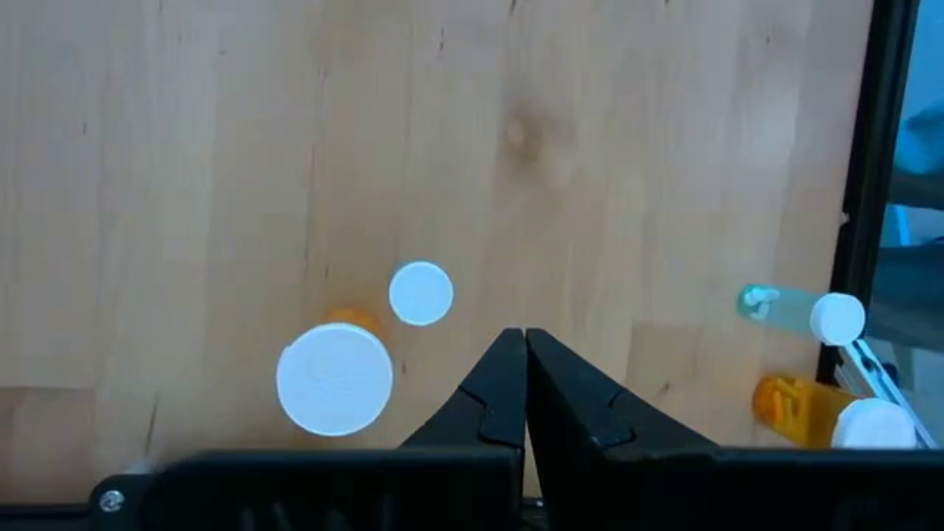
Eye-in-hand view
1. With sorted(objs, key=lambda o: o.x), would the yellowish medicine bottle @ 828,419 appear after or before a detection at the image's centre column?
after
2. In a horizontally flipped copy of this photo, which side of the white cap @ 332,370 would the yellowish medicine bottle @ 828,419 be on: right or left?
left
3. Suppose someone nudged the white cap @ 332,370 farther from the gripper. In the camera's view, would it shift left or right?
left
